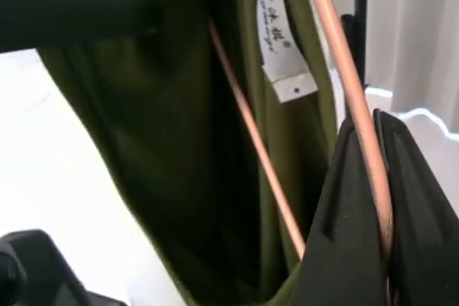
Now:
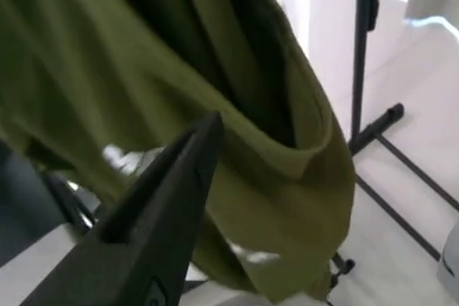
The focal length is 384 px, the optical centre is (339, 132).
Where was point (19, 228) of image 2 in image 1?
out of view
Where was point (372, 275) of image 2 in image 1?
out of view
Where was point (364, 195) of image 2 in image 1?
hidden
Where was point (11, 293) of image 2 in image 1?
out of view
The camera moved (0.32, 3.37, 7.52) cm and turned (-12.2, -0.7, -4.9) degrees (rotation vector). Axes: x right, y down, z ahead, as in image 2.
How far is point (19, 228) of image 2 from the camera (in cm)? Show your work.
Match in image 1: out of view, so can't triangulate
Depth by eye ≈ 31.5 cm
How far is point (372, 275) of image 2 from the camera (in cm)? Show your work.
Match in image 1: out of view, so can't triangulate
Depth by eye ≈ 96.3 cm
